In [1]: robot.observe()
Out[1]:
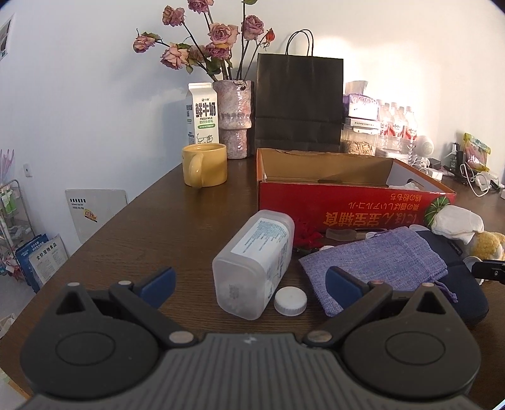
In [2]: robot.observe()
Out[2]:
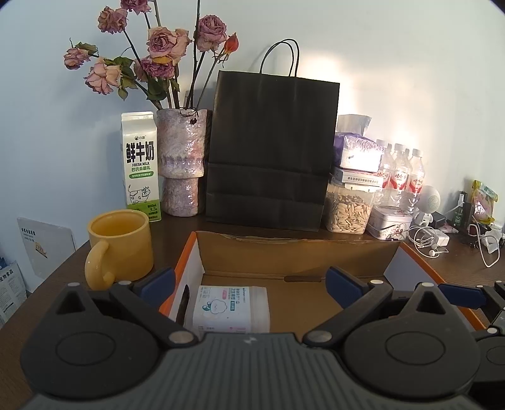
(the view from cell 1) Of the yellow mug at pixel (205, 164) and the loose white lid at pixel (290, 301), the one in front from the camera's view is the loose white lid.
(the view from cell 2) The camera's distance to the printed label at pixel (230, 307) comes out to 8.6 inches.
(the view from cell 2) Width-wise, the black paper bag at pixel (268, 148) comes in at 9.8 inches.
